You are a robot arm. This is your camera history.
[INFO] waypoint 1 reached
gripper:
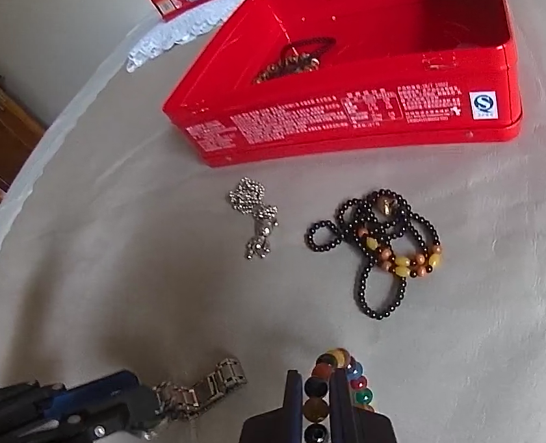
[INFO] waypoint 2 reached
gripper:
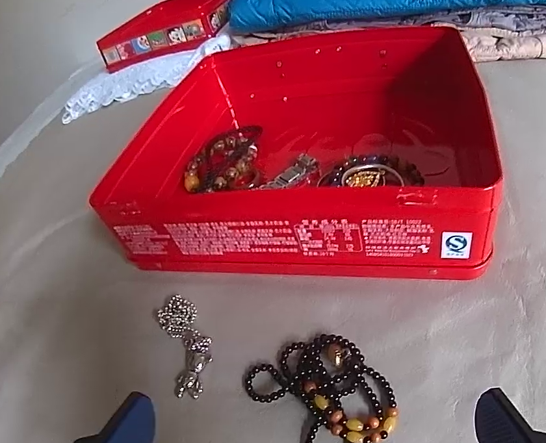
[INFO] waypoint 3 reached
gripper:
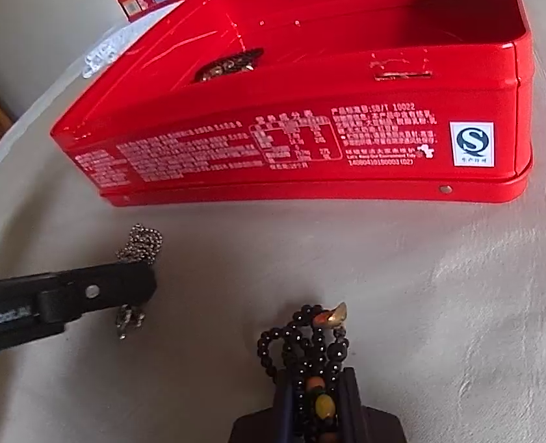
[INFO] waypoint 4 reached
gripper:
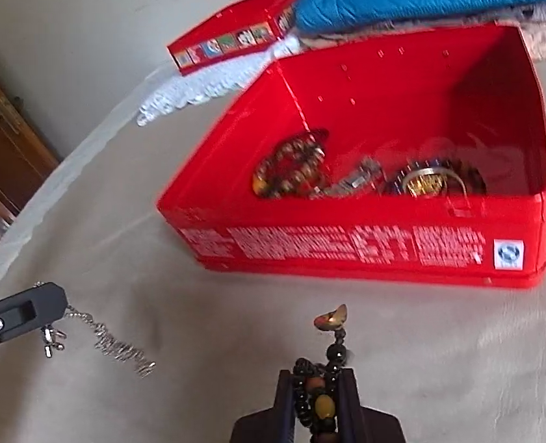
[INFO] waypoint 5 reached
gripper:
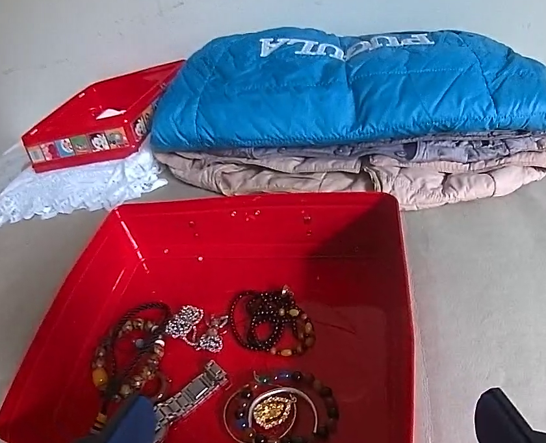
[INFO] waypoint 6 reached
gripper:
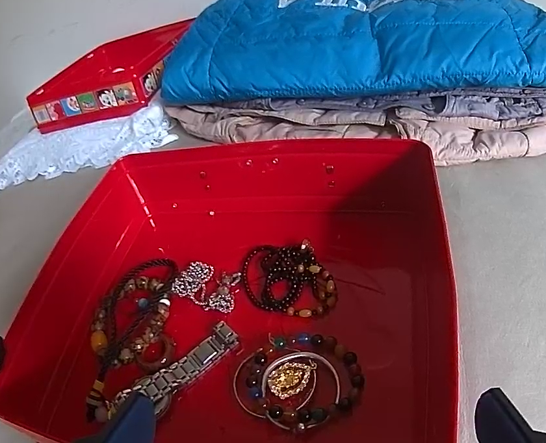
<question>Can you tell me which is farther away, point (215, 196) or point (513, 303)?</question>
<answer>point (215, 196)</answer>
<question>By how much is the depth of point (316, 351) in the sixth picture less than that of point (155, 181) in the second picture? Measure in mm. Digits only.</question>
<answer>95</answer>
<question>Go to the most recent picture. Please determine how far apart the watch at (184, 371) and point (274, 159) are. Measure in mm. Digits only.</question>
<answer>166</answer>
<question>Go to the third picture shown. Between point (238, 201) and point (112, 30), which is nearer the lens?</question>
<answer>point (238, 201)</answer>
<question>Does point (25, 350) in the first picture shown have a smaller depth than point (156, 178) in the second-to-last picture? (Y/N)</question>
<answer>Y.</answer>
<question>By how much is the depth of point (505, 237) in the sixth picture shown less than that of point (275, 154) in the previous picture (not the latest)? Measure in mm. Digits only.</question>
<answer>180</answer>
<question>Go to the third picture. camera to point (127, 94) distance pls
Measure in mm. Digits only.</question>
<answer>271</answer>
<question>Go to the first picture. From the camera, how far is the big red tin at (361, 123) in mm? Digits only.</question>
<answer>246</answer>
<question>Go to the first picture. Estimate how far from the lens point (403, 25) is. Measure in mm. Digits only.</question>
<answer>344</answer>
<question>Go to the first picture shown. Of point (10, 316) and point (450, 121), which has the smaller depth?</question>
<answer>point (450, 121)</answer>
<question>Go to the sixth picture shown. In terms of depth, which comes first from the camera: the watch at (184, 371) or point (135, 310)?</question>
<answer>watch at (184, 371)</answer>
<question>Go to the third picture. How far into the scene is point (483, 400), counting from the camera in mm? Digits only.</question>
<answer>98</answer>
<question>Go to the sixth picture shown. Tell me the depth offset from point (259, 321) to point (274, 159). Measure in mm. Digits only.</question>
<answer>44</answer>
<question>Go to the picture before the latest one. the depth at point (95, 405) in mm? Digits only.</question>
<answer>265</answer>
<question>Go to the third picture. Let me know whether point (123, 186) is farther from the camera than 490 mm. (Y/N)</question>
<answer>N.</answer>
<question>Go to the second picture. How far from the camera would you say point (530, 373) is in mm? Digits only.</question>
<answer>156</answer>
